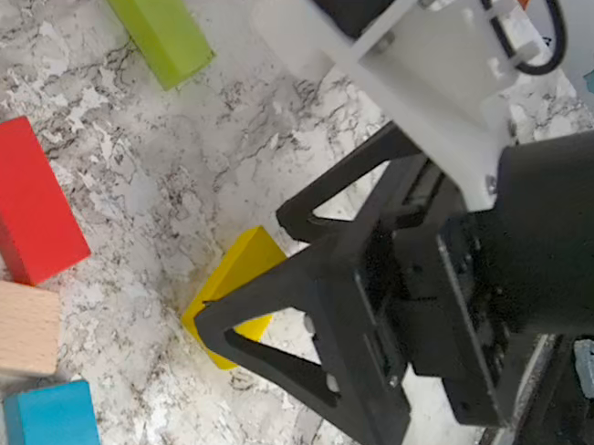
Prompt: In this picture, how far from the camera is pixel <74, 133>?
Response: Roughly 0.259 m.

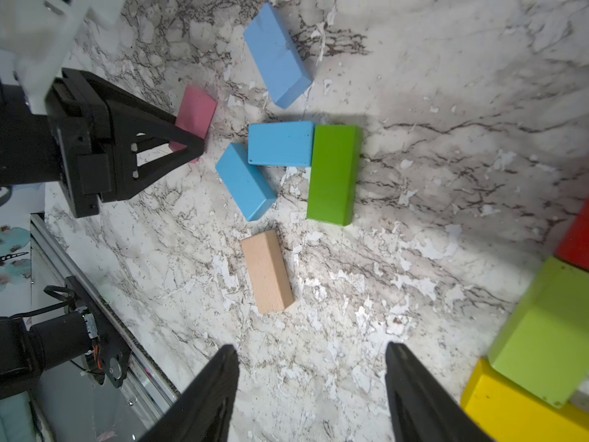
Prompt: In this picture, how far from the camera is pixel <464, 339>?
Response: Roughly 0.143 m.

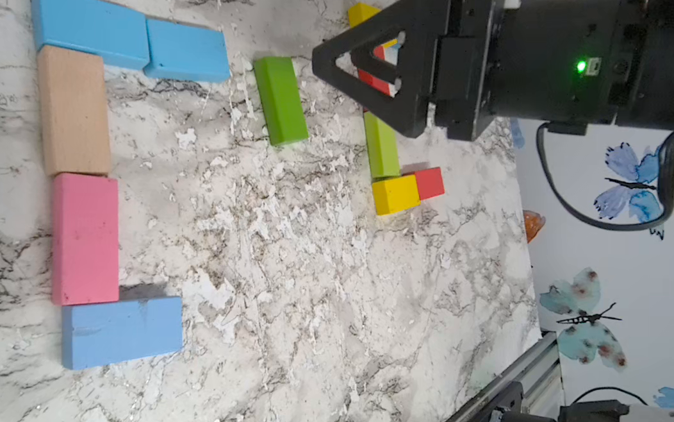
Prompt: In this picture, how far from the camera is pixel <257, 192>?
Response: Roughly 0.311 m.

